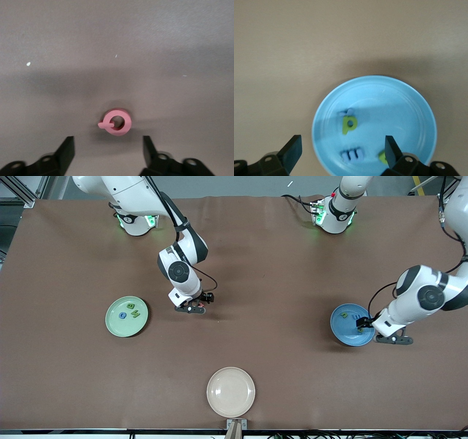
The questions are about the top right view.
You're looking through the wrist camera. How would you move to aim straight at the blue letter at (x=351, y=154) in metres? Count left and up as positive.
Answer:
-0.010, -0.062
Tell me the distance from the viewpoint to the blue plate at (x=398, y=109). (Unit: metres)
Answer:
0.241
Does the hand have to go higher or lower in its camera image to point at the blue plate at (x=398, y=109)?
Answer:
up
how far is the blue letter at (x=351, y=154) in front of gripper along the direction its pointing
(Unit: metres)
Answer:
0.084
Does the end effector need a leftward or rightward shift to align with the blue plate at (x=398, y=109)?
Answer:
right
